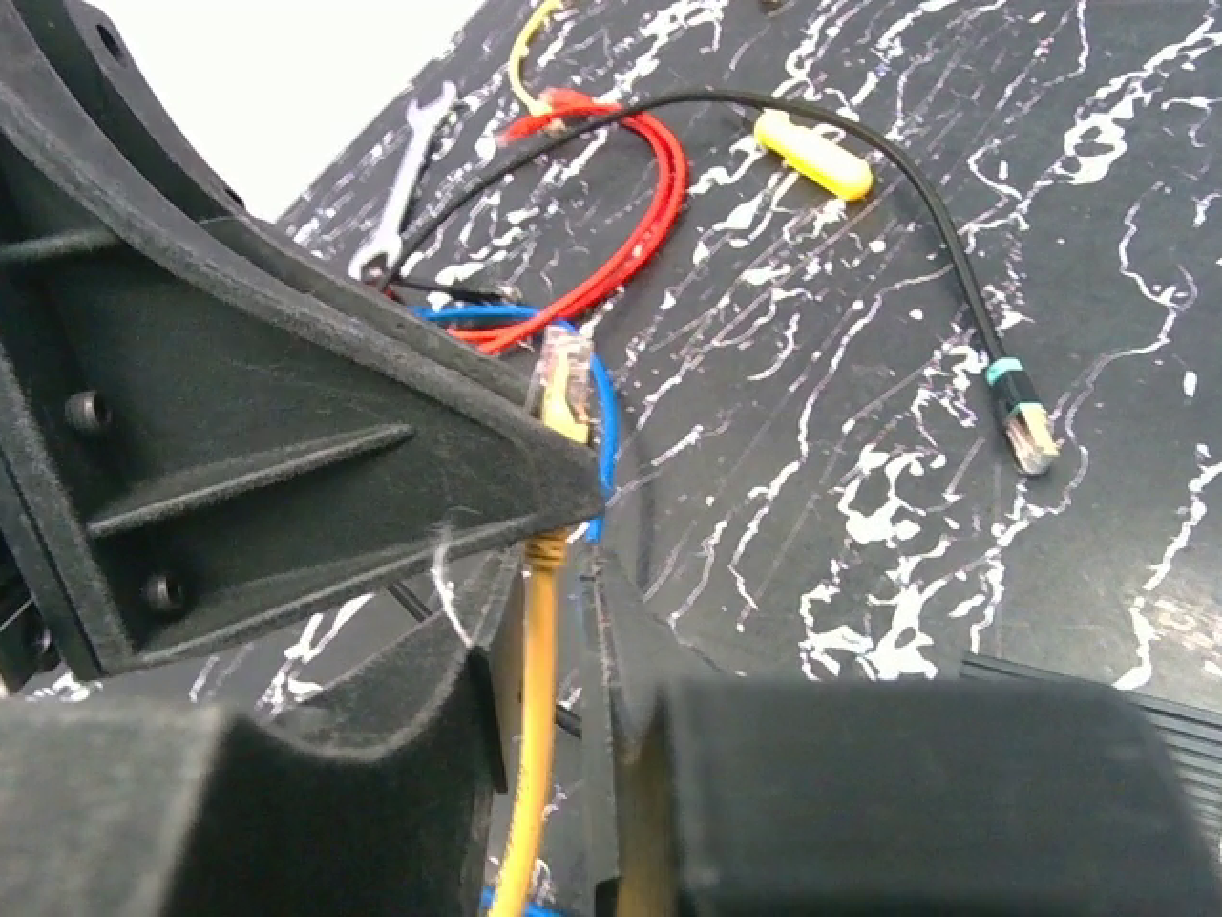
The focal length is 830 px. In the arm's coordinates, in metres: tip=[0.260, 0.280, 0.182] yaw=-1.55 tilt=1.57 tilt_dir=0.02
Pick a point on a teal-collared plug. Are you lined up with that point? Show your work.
Teal-collared plug: at (1026, 421)
Going straight down, the gripper lands at: (547, 564)
Gap right in the image ~ 0.108 m
Gap up in the image ~ 0.113 m
Image right, in the arm's axes = (cos(yaw), sin(yaw)) = (cos(-1.55), sin(-1.55)) = (0.021, -1.000)
Image up, in the arm's axes = (-sin(yaw), cos(yaw)) = (1.000, 0.021)
Move = gap right * image right + gap up * image up = 0.108 * (0.021, -1.000) + 0.113 * (1.000, 0.021) = (0.115, -0.106) m
Target = tip + move = (0.260, 0.280) + (0.115, -0.106) = (0.375, 0.174) m
Length of the move = sqrt(0.115**2 + (-0.106)**2) = 0.156 m
Lined up (within 0.02 m)? 0.156 >= 0.02, so no
